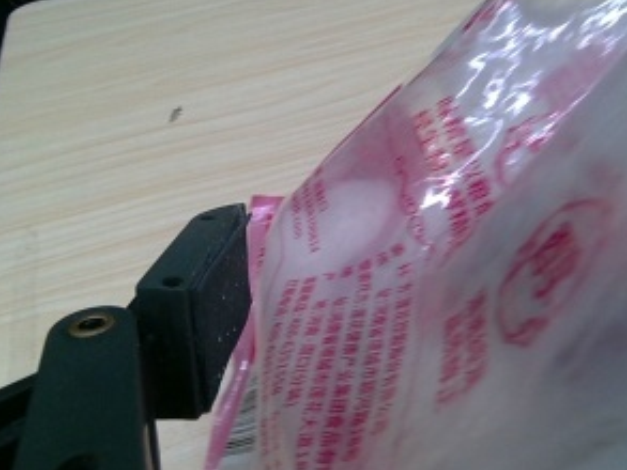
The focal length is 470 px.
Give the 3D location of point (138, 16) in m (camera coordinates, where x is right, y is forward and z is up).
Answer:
(-0.138, 0.376, 0.173)

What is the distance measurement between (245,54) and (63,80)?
0.122 m

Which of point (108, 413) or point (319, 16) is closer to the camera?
point (108, 413)

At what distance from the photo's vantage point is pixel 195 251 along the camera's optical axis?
0.087m

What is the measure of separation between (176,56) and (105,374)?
31.0cm

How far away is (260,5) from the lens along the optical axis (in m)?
0.372

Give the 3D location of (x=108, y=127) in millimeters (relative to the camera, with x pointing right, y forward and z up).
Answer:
(-121, 282, 64)

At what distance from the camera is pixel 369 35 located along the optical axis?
1.082 ft

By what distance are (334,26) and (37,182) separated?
0.222 meters

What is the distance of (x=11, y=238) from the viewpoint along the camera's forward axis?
23.0cm

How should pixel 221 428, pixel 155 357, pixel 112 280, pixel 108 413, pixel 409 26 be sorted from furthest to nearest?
1. pixel 409 26
2. pixel 112 280
3. pixel 221 428
4. pixel 155 357
5. pixel 108 413

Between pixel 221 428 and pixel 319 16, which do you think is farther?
pixel 319 16

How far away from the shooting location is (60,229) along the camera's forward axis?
23.1 centimetres

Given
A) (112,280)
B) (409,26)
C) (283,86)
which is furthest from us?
(409,26)

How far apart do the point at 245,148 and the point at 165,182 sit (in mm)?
46

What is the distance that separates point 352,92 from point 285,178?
0.083 m

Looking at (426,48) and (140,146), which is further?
(426,48)

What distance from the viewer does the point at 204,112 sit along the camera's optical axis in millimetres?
284

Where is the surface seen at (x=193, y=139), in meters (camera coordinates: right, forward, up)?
(-0.067, 0.267, 0.054)

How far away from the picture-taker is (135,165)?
0.257 meters

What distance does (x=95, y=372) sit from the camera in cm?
6.4

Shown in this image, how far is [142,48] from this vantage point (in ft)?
1.119
